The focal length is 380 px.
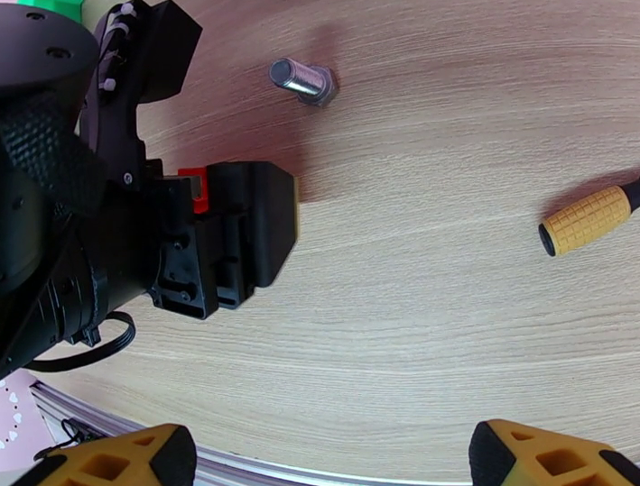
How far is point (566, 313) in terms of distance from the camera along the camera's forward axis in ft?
0.596

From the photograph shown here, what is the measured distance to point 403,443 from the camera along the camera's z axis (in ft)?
0.785

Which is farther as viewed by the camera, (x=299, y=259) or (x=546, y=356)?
(x=299, y=259)

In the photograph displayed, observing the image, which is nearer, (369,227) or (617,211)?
(617,211)

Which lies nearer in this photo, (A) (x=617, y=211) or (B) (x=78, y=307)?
(B) (x=78, y=307)

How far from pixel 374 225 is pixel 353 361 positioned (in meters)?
0.091

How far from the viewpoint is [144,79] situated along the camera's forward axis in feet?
0.467

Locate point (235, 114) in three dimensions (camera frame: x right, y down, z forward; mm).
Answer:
(-57, -87, 241)

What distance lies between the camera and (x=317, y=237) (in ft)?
0.770

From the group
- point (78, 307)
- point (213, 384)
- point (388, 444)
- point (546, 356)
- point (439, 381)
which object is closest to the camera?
point (78, 307)

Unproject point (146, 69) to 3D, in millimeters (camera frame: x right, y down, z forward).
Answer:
(-76, -77, 140)

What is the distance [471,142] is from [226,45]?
176 millimetres

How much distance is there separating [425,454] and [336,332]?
11.5 centimetres

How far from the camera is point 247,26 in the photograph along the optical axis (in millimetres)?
224

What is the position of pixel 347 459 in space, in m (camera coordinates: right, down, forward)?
(0.021, 0.169, 0.262)

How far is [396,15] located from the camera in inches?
7.38

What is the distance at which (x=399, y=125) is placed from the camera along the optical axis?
0.202 meters

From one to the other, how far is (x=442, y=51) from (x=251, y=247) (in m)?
0.147

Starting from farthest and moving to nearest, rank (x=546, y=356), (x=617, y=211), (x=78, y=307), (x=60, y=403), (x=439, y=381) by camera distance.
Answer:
1. (x=60, y=403)
2. (x=439, y=381)
3. (x=546, y=356)
4. (x=617, y=211)
5. (x=78, y=307)

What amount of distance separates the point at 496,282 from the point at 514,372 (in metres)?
0.061

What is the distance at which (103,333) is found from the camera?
36.1 cm

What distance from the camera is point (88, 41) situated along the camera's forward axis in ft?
0.228

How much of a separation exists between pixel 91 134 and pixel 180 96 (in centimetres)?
13.1
